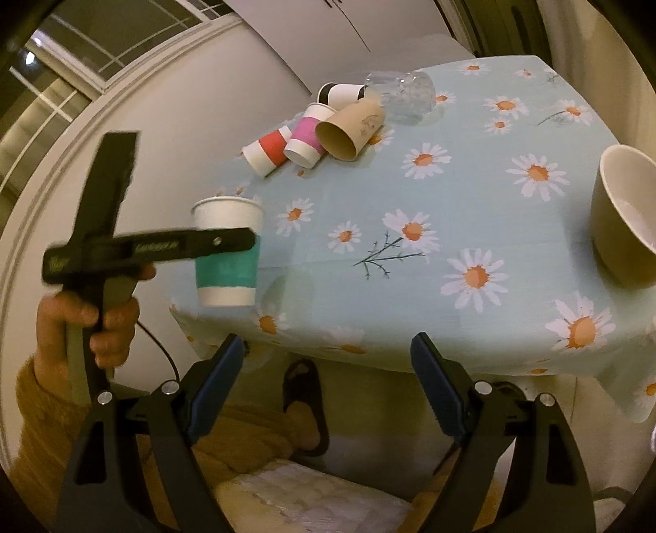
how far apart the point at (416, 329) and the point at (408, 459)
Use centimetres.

48.2

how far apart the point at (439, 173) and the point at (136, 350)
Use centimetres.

96.0

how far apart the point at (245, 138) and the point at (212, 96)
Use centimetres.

27.6

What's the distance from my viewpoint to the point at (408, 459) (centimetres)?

44.2

